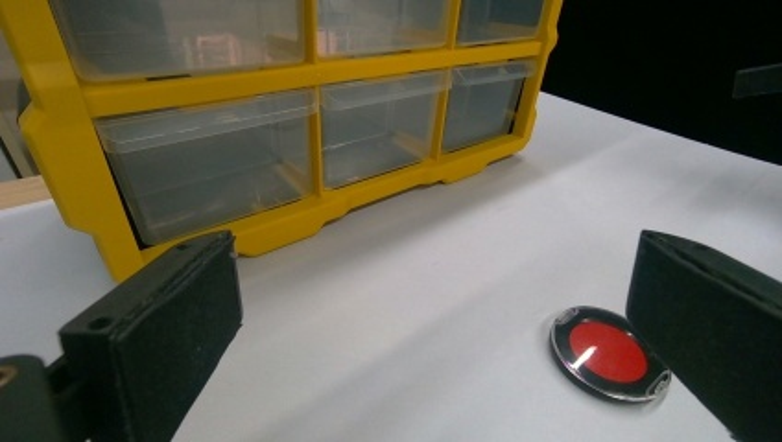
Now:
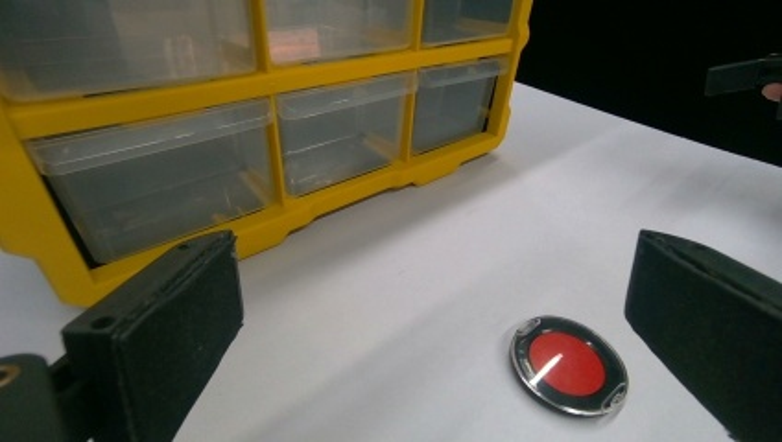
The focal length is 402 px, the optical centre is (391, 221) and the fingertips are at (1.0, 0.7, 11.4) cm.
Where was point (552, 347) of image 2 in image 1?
[592, 336]
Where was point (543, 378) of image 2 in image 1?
[585, 365]
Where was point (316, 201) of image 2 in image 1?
[350, 194]
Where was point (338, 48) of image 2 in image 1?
[377, 45]
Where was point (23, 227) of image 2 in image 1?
[86, 202]
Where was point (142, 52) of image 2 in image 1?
[195, 44]
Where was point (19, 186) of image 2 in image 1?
[86, 162]
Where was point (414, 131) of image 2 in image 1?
[444, 130]
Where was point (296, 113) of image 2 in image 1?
[339, 104]
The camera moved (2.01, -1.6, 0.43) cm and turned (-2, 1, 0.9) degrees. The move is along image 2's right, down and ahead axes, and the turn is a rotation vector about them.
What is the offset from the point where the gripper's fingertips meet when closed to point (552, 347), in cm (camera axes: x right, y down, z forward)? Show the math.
Same point in image 1: (592, 336)
Lens distortion: small
Without the rotation = (592, 336) rotated by (2, -1, -0.9) degrees = (583, 317)
Shift in x = 583 - 552 = 31 px
Pixels from centre = 583 - 391 = 192 px
Depth = (focal length * move right - pixels from centre * move ahead) / shift = (402 * 2.01 - 192 * 0.43) / 31 = (808.02 - 82.56) / 31 = 725.46 / 31 = 23.4 cm
Right of the camera = (x - centre x) * depth / focal length = (552 - 391) * 23.4 / 402 = 9.4 cm
Down from the camera = (y - centre y) * depth / focal length = (347 - 221) * 23.4 / 402 = 7.3 cm
From the fingertips = (right, down, depth) - fingertips = (9.4, 7.3, 23.4) - (1.0, 0.7, 11.4) = (8.4, 6.6, 12.0) cm
Is that point where the fingertips would close? no
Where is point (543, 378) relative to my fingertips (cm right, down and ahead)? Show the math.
Same point in image 1: (585, 365)
Lens distortion: small
Without the rotation = (585, 365) rotated by (2, -1, -0.9) degrees = (576, 345)
Shift in x = 576 - 543 = 33 px
Pixels from centre = 576 - 391 = 185 px
Depth = (focal length * move right - pixels from centre * move ahead) / shift = (402 * 2.01 - 185 * 0.43) / 33 = (808.02 - 79.55) / 33 = 728.47 / 33 = 22.1 cm
Right of the camera = (x - centre x) * depth / focal length = (543 - 391) * 22.1 / 402 = 8.4 cm
Down from the camera = (y - centre y) * depth / focal length = (378 - 221) * 22.1 / 402 = 8.6 cm
From the fingertips = (right, down, depth) - fingertips = (8.4, 8.6, 22.1) - (1.0, 0.7, 11.4) = (7.4, 7.9, 10.7) cm
Is that point where the fingertips would close? no
